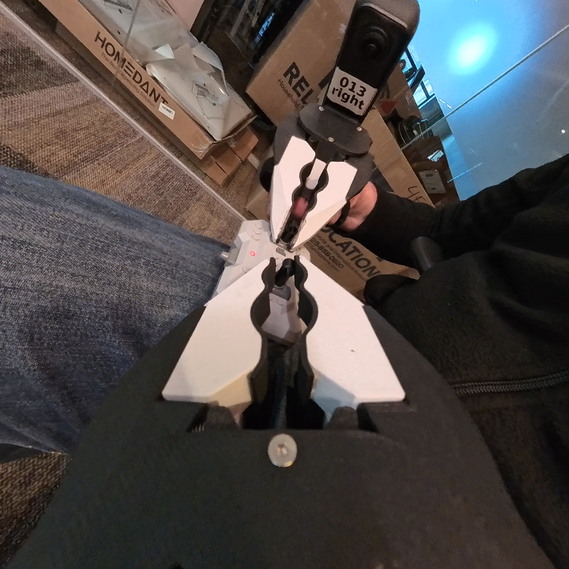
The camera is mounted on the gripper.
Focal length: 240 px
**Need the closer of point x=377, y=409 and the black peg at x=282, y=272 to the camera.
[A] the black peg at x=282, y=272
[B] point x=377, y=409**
B

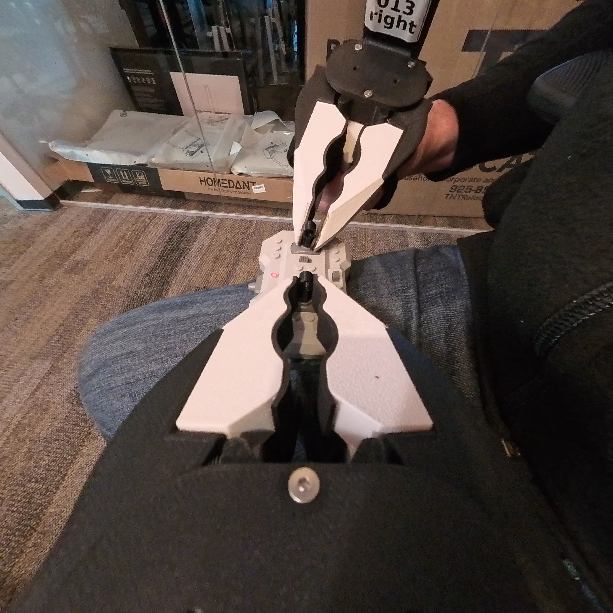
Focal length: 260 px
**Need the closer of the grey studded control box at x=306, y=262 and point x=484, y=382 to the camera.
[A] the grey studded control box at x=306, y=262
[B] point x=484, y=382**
B

